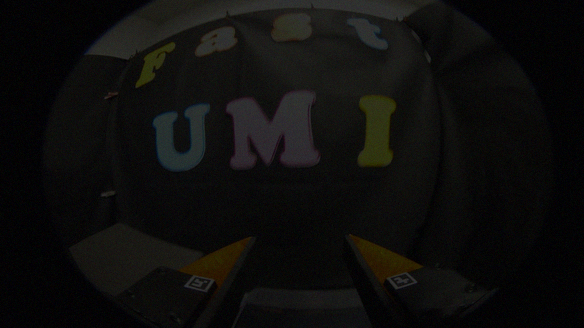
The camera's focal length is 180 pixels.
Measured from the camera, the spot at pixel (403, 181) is 66.6 centimetres away.
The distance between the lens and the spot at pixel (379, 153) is 65.9 centimetres.
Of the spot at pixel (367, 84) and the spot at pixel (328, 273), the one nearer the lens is the spot at pixel (367, 84).
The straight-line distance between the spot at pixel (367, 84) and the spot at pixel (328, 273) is 104.6 centimetres.
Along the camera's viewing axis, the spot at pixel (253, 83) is 65.5 centimetres out.
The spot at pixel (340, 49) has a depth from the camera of 61.3 centimetres.
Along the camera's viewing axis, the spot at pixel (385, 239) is 70.0 centimetres out.
